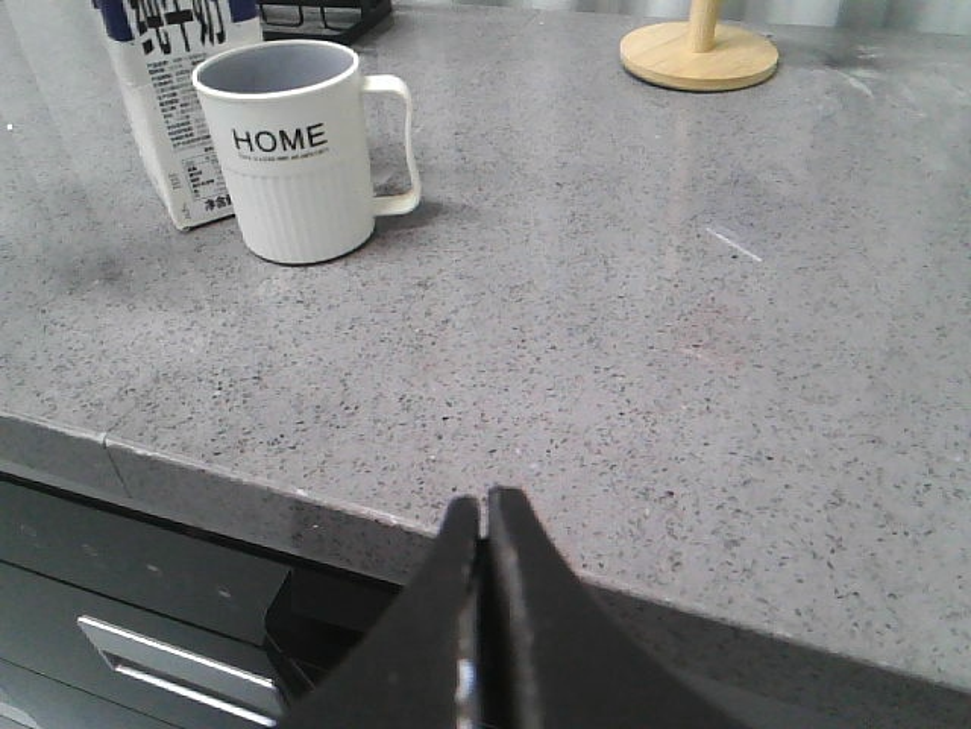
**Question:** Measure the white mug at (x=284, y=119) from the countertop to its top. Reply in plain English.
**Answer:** It's 0.095 m tall.

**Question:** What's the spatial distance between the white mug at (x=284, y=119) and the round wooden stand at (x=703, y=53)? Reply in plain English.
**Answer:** roughly 0.395 m

